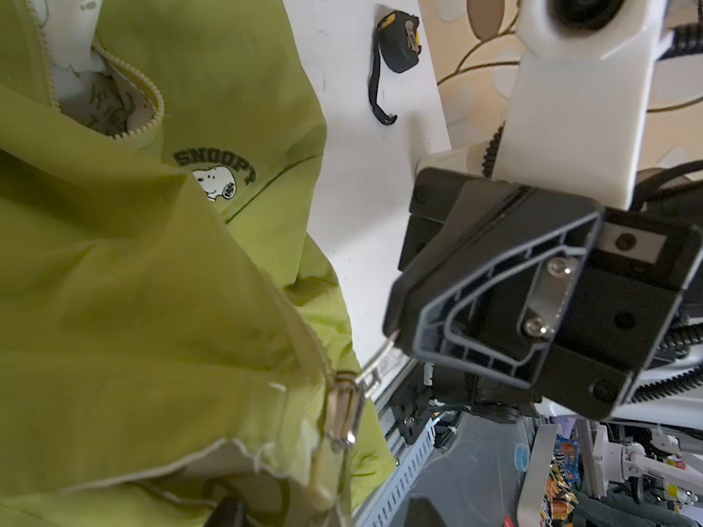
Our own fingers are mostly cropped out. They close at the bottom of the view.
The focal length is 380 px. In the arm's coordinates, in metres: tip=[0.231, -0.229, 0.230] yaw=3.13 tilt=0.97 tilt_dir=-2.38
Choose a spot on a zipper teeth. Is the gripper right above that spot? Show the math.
Zipper teeth: at (113, 59)
Spot straight below the gripper: (325, 524)
Offset right in the picture ≈ -0.015 m
Offset up in the picture ≈ 0.197 m
Picture right, in the arm's axes = (cos(yaw), sin(yaw)) = (cos(3.13), sin(3.13)) = (-1.000, 0.012)
Picture up, in the arm's axes = (-sin(yaw), cos(yaw)) = (-0.012, -1.000)
Move = offset right × picture right + offset up × picture up = -0.015 × (-1.000, 0.012) + 0.197 × (-0.012, -1.000) = (0.013, -0.197) m
Target = tip + move = (0.231, -0.229) + (0.013, -0.197) = (0.244, -0.426) m
Distance to move = √(0.013² + (-0.197)²) = 0.197 m
Lined up (within 0.02 m)? 0.197 ≥ 0.02, so no
